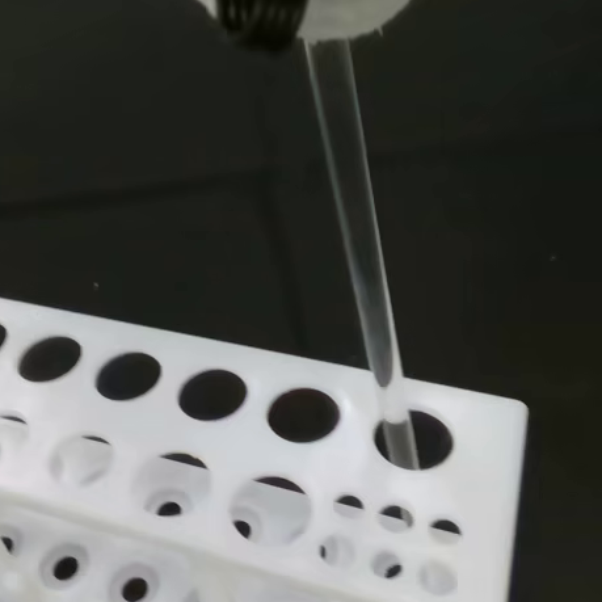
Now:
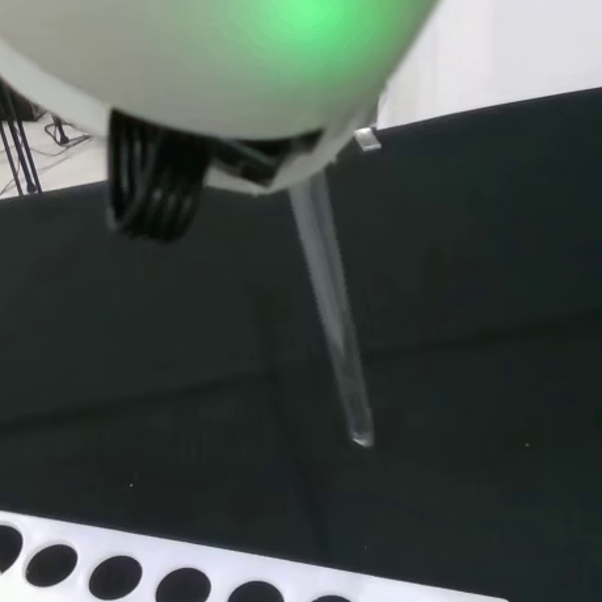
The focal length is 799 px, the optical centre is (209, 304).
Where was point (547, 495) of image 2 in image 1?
[569, 313]
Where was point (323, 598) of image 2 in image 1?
[295, 391]
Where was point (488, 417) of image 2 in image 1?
[509, 230]
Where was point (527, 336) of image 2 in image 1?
[565, 145]
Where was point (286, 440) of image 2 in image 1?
[275, 245]
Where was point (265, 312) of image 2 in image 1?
[264, 111]
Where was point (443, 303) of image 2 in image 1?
[471, 107]
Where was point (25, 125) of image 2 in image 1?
out of view
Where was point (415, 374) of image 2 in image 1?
[429, 181]
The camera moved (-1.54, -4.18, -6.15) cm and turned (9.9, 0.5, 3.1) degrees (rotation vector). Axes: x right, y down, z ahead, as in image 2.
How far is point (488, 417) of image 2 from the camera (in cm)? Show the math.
In image 1: (509, 230)
Lens distortion: small
With the camera's turn undone = (509, 230) rotated by (-9.9, -0.5, -3.1) degrees = (500, 352)
Shift in y = 352 − 417 = -65 px
Pixels from centre = 352 − 304 = 48 px
Depth = (focal length × move down − pixels from centre × move ahead) / shift = (799 × (-4.18) − 48 × (-6.15)) / (-65) = (-3339.82 − (-295.2)) / (-65) = -3044.62 / (-65) = 46.8 cm
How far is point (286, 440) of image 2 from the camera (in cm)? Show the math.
In image 1: (275, 245)
Lens distortion: small
With the camera's turn undone = (275, 245) rotated by (-9.9, -0.5, -3.1) degrees = (269, 380)
Shift in y = 380 − 440 = -60 px
Pixels from centre = 380 − 304 = 76 px
Depth = (focal length × move down − pixels from centre × move ahead) / shift = (799 × (-4.18) − 76 × (-6.15)) / (-60) = (-3339.82 − (-467.4)) / (-60) = -2872.42 / (-60) = 47.9 cm
